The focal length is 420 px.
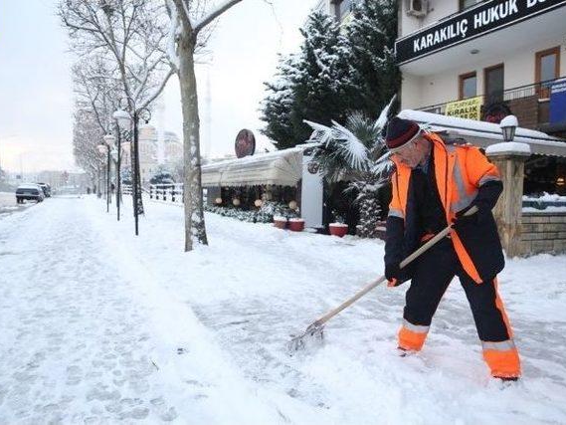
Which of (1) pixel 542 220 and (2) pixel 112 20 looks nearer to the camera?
(1) pixel 542 220

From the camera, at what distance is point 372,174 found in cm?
1029

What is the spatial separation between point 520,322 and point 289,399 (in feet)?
9.79

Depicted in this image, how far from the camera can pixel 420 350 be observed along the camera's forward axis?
3412 millimetres

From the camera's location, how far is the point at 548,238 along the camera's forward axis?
25.7 feet

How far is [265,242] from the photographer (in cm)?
1043

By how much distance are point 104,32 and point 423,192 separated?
17964 millimetres

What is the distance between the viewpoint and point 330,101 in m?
17.1

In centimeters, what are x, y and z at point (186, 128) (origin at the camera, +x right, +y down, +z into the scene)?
(-197, -171, 866)

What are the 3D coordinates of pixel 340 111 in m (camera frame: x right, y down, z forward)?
(2.37, -4.13, 17.30)

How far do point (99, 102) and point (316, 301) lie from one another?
31.1 meters

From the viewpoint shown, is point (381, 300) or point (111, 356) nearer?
point (111, 356)

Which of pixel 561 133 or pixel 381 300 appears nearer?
pixel 381 300

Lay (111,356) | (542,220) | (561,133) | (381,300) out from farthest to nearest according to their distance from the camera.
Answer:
1. (561,133)
2. (542,220)
3. (381,300)
4. (111,356)

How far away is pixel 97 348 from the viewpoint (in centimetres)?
363

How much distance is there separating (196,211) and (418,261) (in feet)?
20.1

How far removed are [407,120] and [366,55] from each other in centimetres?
1470

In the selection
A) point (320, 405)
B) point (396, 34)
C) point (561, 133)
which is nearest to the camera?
point (320, 405)

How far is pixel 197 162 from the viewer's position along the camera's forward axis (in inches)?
340

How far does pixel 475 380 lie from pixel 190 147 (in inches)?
275

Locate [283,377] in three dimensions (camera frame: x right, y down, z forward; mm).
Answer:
(1, 1184, 3030)

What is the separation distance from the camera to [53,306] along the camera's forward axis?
4922mm

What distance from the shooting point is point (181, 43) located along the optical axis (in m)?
8.28
